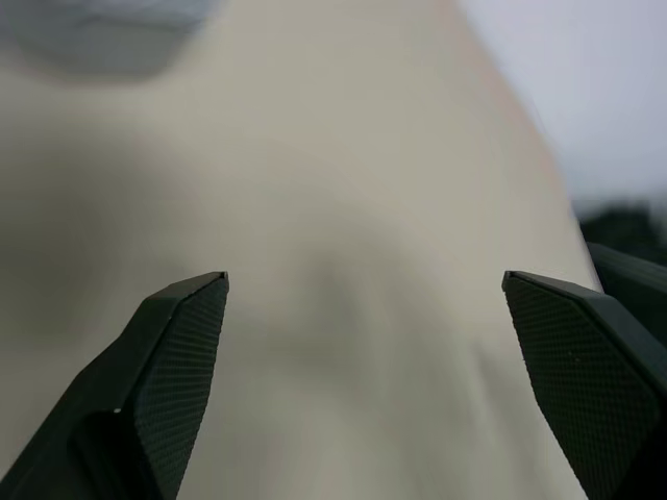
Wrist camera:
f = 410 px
Q1. Checking: how far is the spot at (224, 281) from my camera right now (cm)? Just the number.
A1. 10.1

Q2. What depth would a depth sensor at the camera report for the spot at (624, 407) (cm)? Just the number.
A2. 6.3

Q3. Estimate the distance from the camera to the spot at (581, 383). Report lengths in cm. Just the number.
A3. 7.2

